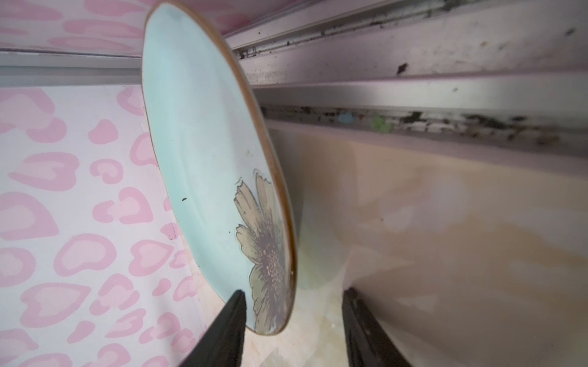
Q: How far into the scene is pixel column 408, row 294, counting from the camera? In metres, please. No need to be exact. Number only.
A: 0.07
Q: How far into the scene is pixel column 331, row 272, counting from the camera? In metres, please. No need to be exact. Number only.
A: 0.10
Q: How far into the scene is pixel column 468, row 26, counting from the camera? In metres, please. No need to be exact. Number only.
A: 0.07
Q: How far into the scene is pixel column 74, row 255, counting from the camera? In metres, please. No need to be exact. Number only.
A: 0.32
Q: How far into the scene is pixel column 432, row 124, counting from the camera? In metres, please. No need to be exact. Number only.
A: 0.07
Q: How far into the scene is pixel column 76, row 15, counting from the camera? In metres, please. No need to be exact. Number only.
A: 0.14
